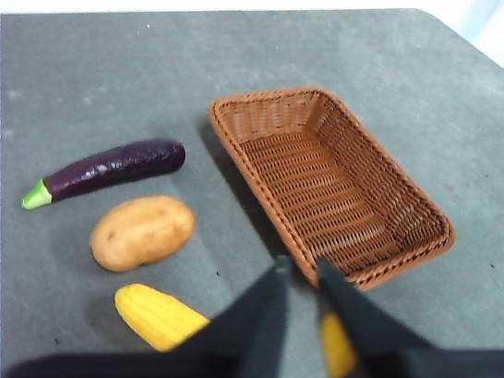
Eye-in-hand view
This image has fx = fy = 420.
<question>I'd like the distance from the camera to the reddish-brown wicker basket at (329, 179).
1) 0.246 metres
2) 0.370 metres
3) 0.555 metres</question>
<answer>3) 0.555 metres</answer>
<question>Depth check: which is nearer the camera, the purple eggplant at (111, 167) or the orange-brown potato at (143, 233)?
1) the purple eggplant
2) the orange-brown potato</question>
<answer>2) the orange-brown potato</answer>
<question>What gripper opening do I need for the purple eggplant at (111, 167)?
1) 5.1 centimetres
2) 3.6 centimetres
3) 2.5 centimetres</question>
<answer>2) 3.6 centimetres</answer>
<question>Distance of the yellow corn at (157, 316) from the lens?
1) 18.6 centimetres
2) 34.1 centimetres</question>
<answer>2) 34.1 centimetres</answer>
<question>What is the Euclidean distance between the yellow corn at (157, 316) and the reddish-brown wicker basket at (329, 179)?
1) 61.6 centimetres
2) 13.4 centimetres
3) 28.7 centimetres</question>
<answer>3) 28.7 centimetres</answer>
